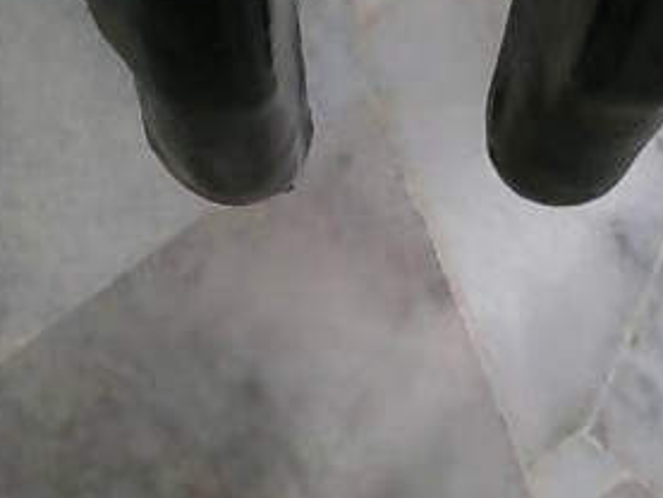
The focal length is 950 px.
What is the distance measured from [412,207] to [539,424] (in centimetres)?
17.2

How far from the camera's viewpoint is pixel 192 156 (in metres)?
0.089

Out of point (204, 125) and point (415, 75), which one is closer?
point (204, 125)

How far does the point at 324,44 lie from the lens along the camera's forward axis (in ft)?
2.013

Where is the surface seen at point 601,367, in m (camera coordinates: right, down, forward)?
(0.185, 0.081, 0.642)

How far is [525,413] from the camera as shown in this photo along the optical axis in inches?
25.23

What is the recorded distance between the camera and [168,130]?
8.4 cm

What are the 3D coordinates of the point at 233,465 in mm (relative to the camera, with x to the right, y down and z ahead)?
(-63, 142, 633)

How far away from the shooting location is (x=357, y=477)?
638 millimetres

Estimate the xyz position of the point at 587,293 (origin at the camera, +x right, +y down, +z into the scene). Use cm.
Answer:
(17.4, 3.0, 63.8)

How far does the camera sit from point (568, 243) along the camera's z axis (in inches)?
24.98

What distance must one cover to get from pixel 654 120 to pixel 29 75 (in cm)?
57.9

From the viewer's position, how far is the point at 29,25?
60.6cm

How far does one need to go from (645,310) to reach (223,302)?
0.284m

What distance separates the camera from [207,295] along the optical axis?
0.623 m

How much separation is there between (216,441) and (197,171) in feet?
1.832

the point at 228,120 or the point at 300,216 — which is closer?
the point at 228,120

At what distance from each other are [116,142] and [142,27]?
56.1cm

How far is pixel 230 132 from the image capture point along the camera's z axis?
0.273 ft

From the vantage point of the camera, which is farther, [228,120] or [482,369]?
[482,369]
